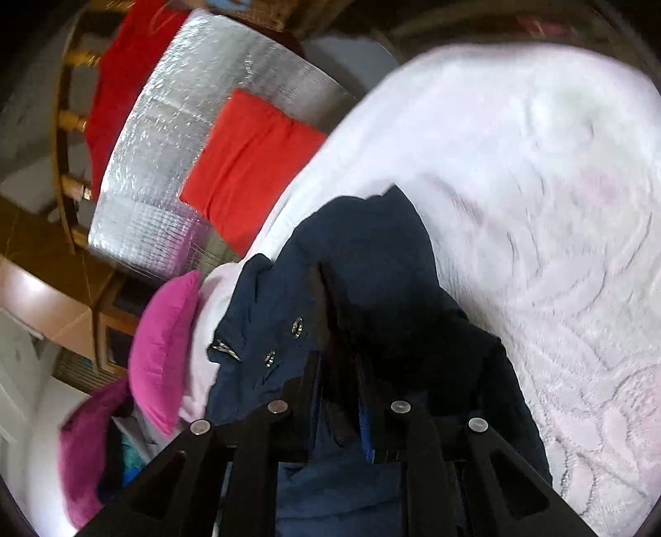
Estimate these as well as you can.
[request] Please tell me whether pixel (460, 128) or pixel (265, 110) is farther from the camera.
[reply] Pixel (265, 110).
[request] Hey, which is nearer the camera, pixel (236, 199) or pixel (186, 298)?
[reply] Pixel (186, 298).
[request] Let me know the depth of pixel (167, 339). A rough figure will do.
[reply] 45 centimetres.
[request] Calculate the distance from pixel (167, 339) to pixel (460, 128). A rough figure will do.
[reply] 60 centimetres.
